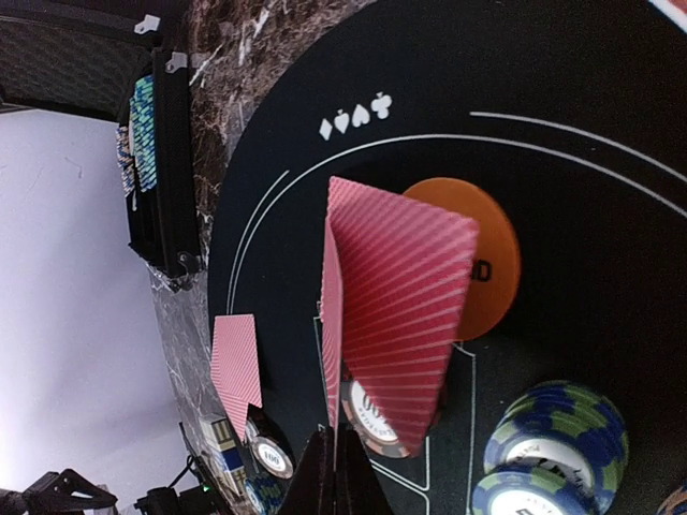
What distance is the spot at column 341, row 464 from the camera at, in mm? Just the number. 73
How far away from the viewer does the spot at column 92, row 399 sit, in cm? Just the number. 62
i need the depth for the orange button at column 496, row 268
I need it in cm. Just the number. 9
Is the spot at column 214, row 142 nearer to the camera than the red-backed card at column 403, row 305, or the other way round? red-backed card at column 403, row 305
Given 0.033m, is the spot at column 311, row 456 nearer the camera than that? No
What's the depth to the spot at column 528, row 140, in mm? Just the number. 79
